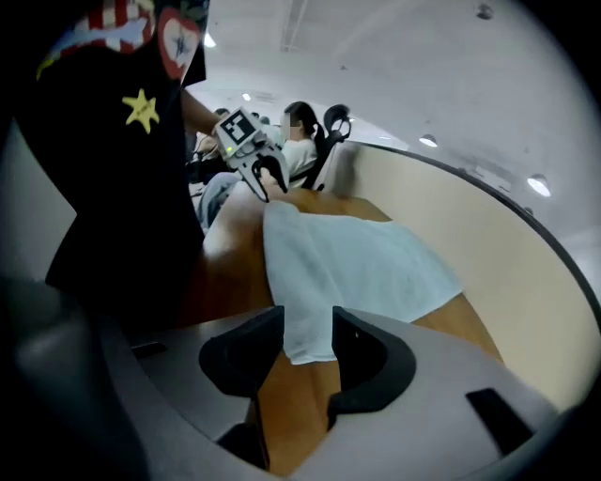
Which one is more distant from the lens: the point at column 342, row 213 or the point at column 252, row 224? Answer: The point at column 342, row 213
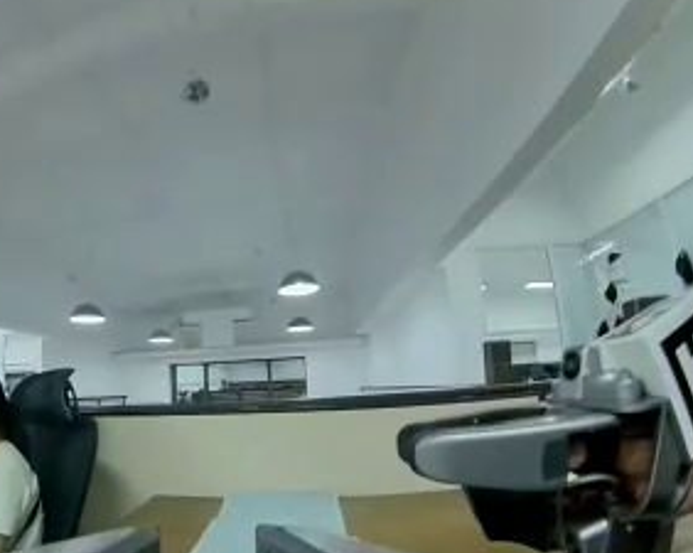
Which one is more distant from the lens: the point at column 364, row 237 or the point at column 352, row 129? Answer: The point at column 364, row 237
